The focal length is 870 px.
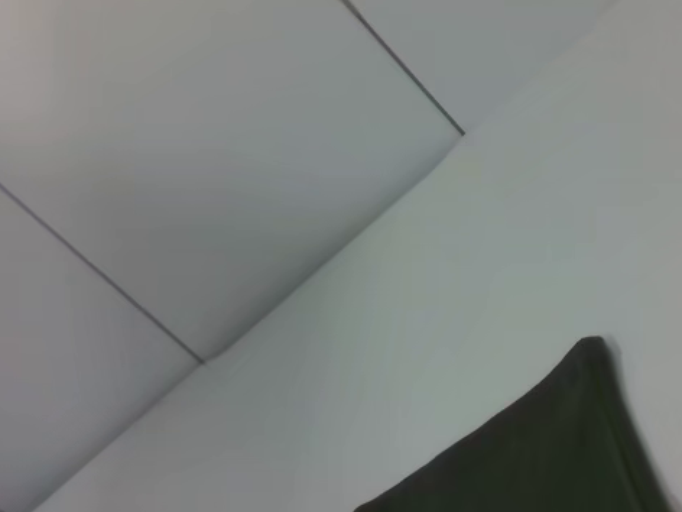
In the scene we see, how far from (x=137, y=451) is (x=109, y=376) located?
0.112m

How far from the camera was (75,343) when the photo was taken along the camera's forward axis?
995mm

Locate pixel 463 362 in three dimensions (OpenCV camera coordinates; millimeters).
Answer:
(76, 66, 541)

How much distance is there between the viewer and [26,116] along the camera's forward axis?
2.877 feet

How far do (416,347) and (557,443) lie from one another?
0.200 metres

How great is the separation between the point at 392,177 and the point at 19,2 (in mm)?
387

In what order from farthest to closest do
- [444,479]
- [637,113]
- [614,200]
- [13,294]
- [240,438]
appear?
[13,294], [240,438], [637,113], [614,200], [444,479]

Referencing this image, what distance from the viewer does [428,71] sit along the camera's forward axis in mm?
835

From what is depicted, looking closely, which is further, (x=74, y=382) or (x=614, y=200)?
(x=74, y=382)

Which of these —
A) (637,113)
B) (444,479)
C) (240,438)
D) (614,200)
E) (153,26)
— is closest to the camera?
(444,479)

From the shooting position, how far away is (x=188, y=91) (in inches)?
33.56

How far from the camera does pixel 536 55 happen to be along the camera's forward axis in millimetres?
825

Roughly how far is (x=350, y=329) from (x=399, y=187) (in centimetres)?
20.8

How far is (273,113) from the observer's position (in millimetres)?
856

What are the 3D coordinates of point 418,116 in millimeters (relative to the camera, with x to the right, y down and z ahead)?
(74, -134, 850)

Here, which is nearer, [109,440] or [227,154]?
[227,154]

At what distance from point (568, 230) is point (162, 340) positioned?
1.820ft

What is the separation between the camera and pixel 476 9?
80.8 centimetres

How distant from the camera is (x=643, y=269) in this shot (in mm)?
468

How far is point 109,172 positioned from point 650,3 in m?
0.532

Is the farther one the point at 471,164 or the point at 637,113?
the point at 471,164

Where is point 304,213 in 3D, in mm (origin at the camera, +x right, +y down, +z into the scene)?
(-38, -44, 899)

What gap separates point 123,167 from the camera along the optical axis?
2.927 ft
